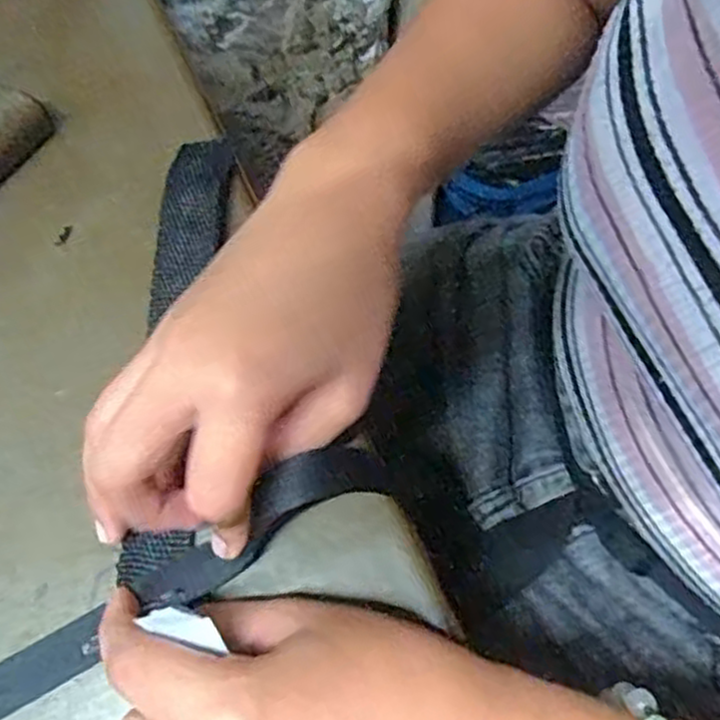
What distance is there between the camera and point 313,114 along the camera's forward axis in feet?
2.203

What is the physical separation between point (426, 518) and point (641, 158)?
0.737ft

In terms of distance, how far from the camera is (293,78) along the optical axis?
628mm

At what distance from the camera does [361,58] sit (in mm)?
650

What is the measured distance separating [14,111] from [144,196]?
0.226ft

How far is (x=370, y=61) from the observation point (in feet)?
2.171

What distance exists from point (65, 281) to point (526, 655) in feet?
0.875

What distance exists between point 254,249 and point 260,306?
0.022m

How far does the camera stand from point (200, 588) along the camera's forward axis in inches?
10.04

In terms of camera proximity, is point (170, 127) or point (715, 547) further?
point (170, 127)

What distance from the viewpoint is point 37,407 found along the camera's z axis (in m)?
0.285

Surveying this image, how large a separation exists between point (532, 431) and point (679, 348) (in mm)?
189

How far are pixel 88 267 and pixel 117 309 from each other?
26 millimetres

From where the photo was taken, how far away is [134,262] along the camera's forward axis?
308 millimetres

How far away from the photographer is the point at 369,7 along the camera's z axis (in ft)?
1.958

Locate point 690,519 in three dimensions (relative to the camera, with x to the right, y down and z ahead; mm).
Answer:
(122, 58, 290)

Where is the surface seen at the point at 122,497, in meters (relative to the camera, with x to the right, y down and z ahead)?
(-0.073, 0.041, 0.224)

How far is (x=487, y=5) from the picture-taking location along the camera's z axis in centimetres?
30.7

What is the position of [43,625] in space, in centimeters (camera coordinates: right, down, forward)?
(-11.1, 9.2, 25.8)
